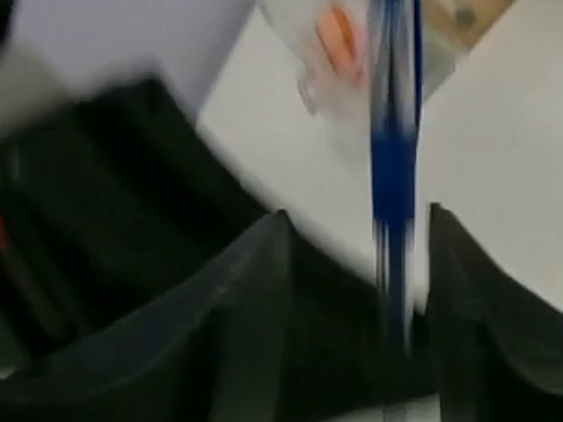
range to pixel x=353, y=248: 462 mm
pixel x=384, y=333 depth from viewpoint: 194 mm
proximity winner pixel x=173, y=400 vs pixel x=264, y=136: pixel x=173, y=400
